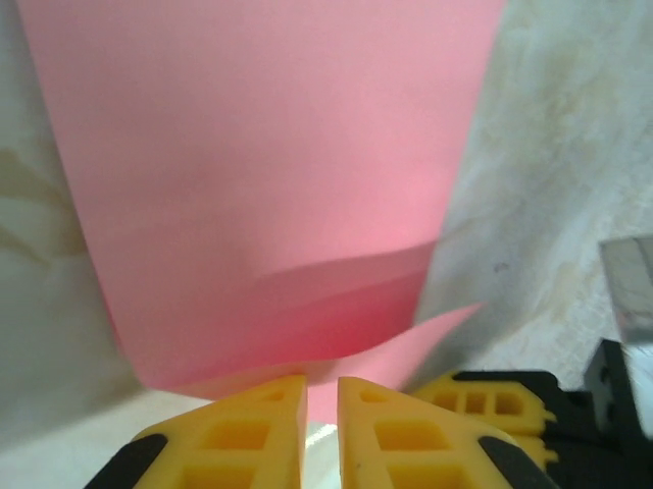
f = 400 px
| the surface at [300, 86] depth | 8 cm |
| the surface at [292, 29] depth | 8 cm |
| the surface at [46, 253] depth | 7 cm |
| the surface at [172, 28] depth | 7 cm |
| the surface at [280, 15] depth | 8 cm |
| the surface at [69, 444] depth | 9 cm |
